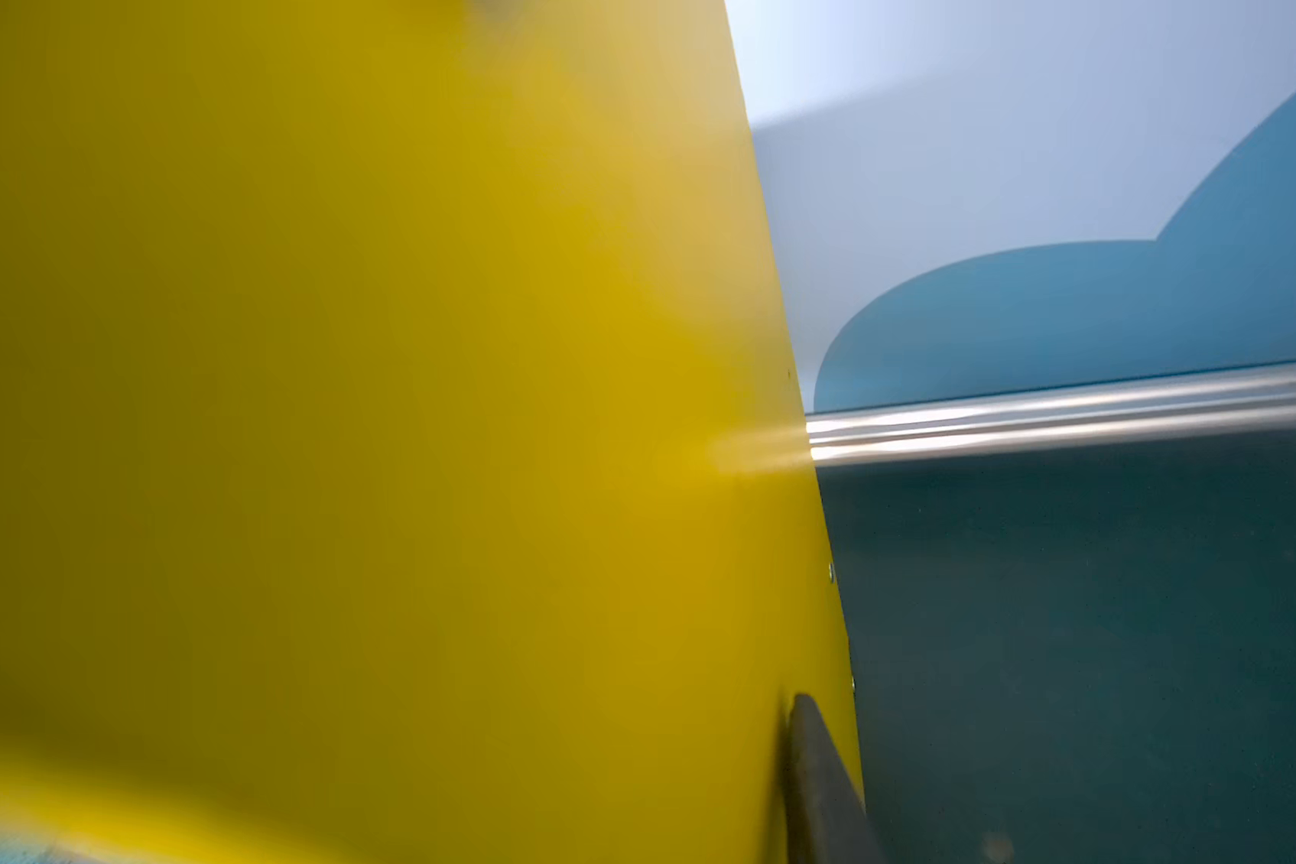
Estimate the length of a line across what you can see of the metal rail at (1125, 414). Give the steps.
Real span ≈ 5.0 cm
Endpoints: (1123, 381), (1127, 441)
Span in the image = sqrt((1127 - 1123)^2 + (441 - 381)^2) = 60 px
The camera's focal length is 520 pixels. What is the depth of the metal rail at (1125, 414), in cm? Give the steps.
Depth = focal length * real span / span in the image = 520 * 5.0 / 60 = 43.3 cm
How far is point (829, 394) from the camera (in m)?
0.468
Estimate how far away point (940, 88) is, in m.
0.305
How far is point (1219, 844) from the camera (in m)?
0.272
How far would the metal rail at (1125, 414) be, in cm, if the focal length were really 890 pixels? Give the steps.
Depth = focal length * real span / span in the image = 890 * 5.0 / 60 = 74.2 cm
